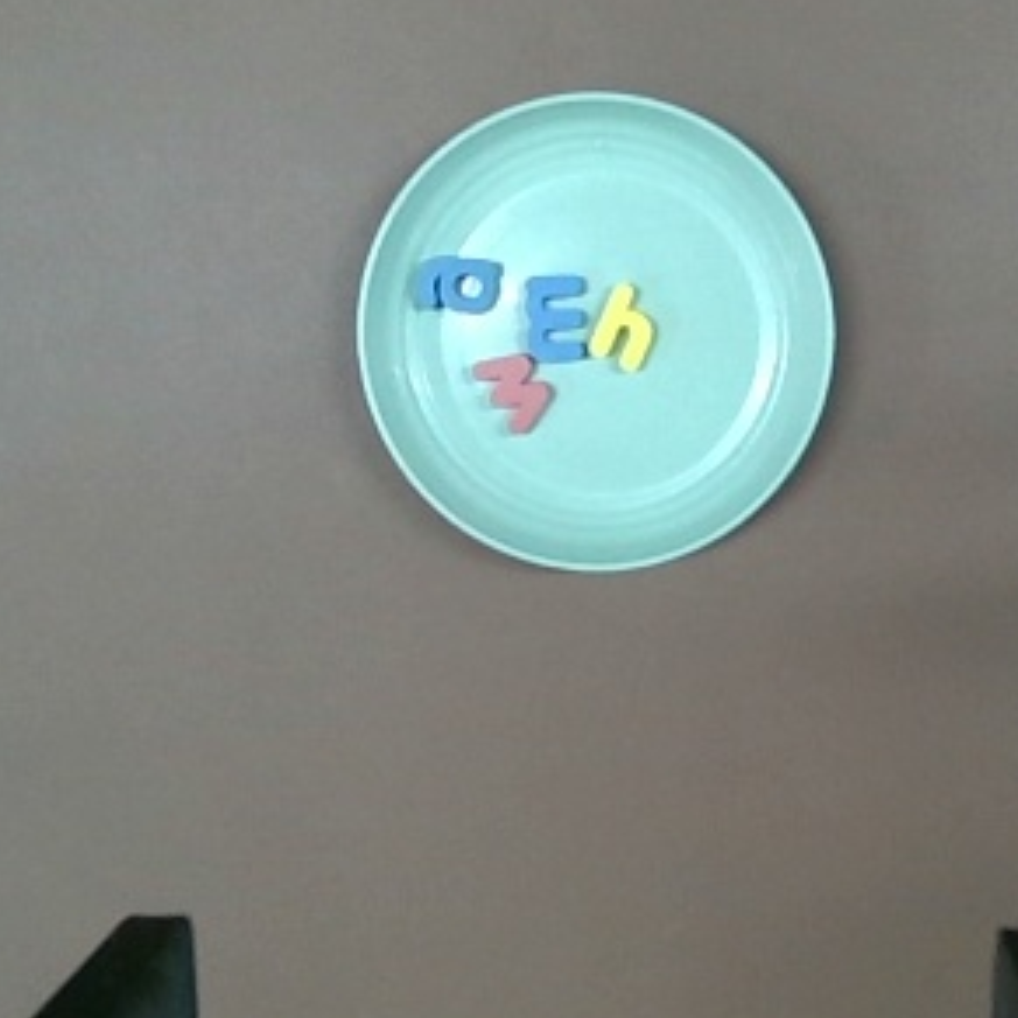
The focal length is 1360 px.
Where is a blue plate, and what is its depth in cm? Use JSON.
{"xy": [596, 250], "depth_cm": 58.2}
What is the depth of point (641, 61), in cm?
58.2
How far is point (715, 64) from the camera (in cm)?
58.3
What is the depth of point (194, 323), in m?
0.59
